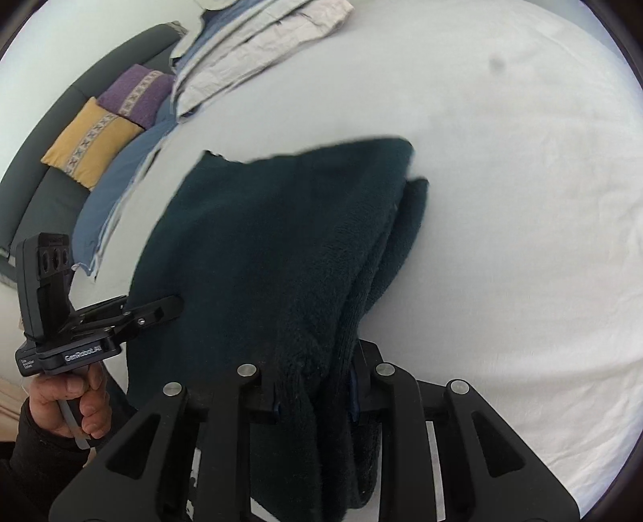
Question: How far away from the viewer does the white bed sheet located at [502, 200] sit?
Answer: 13.8 cm

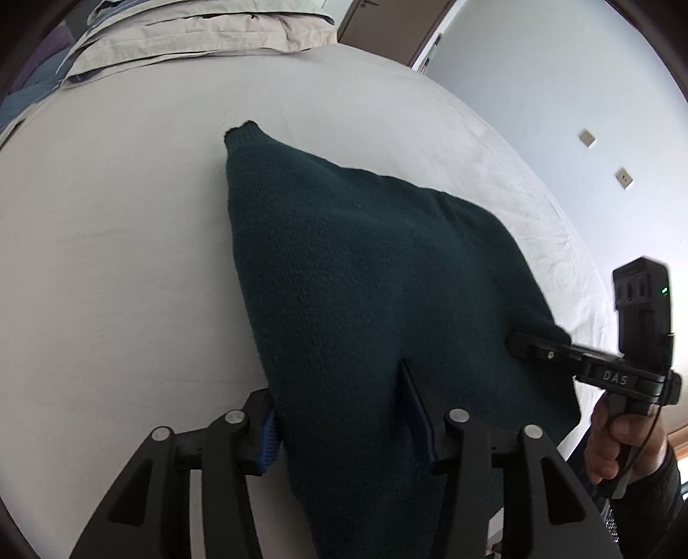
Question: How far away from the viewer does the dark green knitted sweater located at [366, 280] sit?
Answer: 14.1 cm

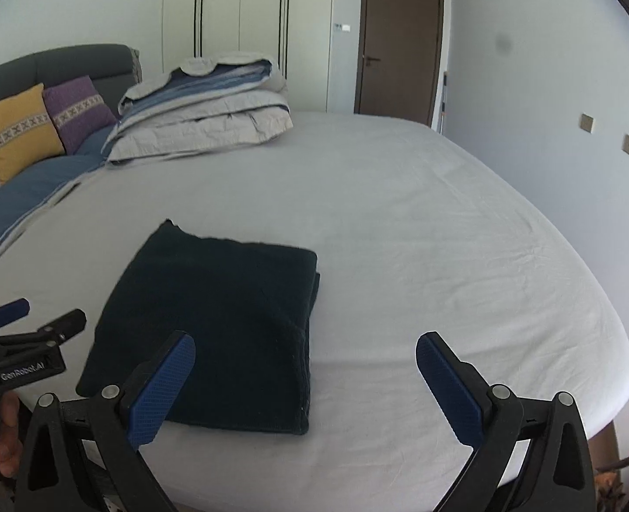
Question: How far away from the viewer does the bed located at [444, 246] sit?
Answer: 50.0 cm

